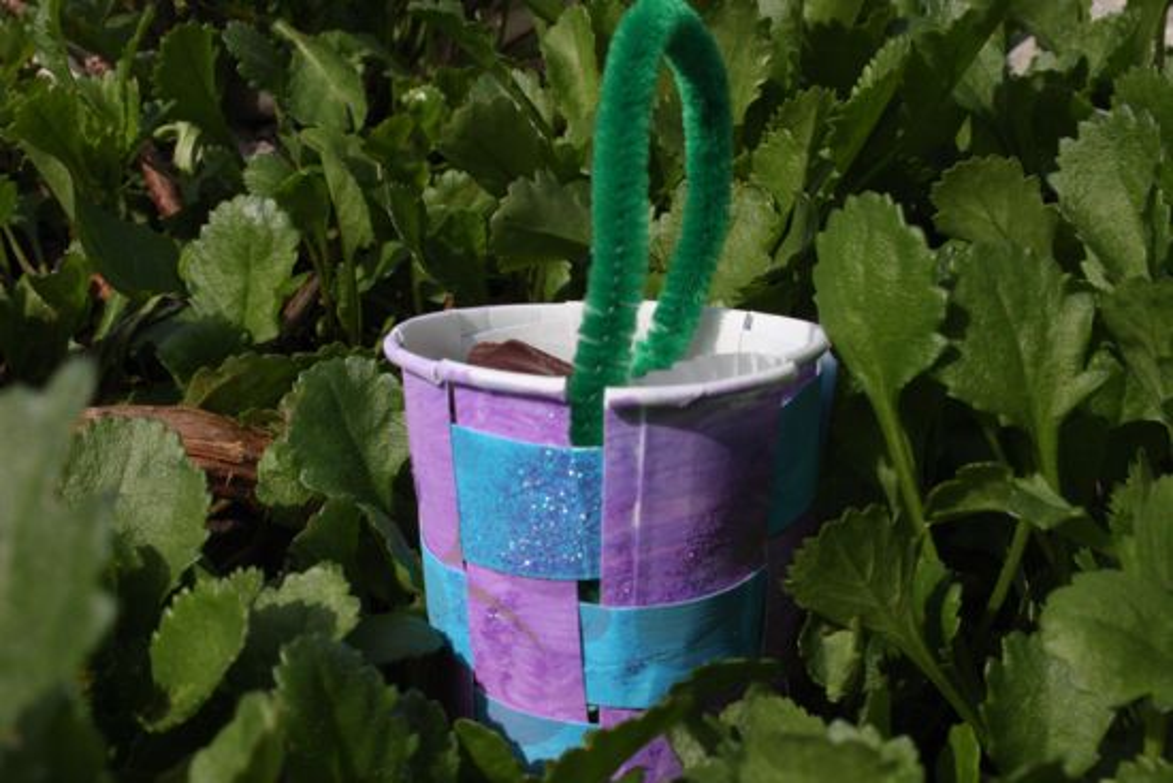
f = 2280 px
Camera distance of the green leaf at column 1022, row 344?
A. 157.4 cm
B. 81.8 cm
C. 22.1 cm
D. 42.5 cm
D. 42.5 cm
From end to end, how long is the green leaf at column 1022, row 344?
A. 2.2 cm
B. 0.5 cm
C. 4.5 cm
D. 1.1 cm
C. 4.5 cm
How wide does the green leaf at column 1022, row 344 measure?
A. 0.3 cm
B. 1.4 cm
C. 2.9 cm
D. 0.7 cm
C. 2.9 cm
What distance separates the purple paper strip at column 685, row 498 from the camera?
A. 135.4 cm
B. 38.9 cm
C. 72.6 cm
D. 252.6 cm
B. 38.9 cm
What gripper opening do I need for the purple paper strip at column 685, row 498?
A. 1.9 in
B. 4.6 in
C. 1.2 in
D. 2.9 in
C. 1.2 in
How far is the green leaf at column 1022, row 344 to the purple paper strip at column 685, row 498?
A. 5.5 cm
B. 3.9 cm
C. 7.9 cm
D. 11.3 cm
C. 7.9 cm
